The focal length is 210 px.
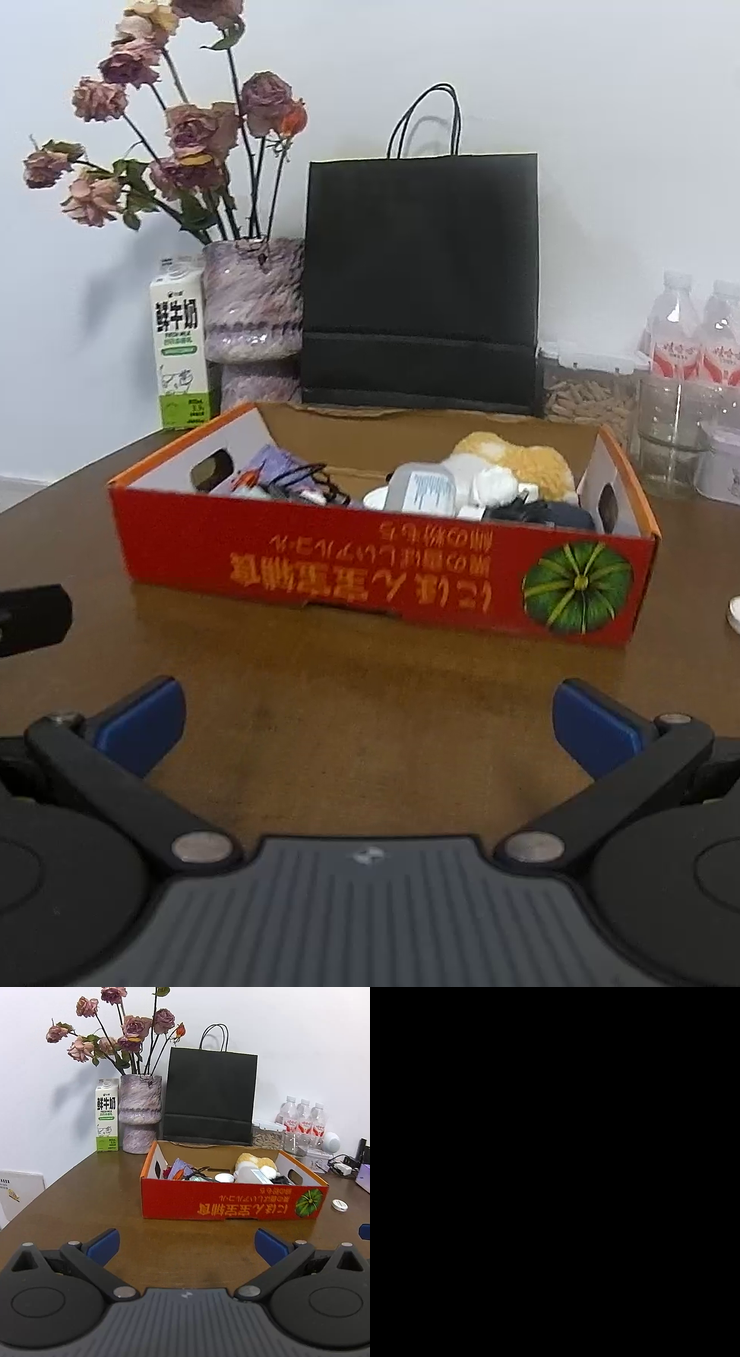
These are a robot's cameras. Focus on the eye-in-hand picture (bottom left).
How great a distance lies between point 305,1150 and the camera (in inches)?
23.57

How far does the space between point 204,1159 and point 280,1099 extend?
39.0 centimetres

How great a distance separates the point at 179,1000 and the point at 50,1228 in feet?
2.483

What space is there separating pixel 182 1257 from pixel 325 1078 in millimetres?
794

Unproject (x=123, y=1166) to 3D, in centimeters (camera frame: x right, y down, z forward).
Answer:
(-16.3, -1.7, 54.9)

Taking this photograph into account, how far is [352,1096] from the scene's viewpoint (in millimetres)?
627

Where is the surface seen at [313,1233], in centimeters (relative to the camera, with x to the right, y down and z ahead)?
(22.1, 10.5, 30.7)

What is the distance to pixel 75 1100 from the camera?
27.64 inches

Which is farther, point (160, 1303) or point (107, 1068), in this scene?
point (107, 1068)

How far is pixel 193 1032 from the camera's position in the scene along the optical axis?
601 mm

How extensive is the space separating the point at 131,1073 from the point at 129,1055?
0.183 ft

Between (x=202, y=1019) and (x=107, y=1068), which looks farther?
(x=107, y=1068)

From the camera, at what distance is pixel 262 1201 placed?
0.324m

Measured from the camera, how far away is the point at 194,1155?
0.531 metres

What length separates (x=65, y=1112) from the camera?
0.719 meters

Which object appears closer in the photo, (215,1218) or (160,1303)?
(160,1303)

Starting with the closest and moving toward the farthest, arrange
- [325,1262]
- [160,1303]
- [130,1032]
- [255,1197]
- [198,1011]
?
[160,1303] < [325,1262] < [255,1197] < [130,1032] < [198,1011]

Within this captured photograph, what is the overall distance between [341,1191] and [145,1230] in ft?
1.733

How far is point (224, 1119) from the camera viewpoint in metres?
0.597

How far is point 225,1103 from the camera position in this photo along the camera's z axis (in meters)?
0.582

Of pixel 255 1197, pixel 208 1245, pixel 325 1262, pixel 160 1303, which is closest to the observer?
pixel 160 1303

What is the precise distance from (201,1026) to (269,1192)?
0.593m

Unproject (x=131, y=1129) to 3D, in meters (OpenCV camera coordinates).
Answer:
(-0.165, -0.130, 0.625)
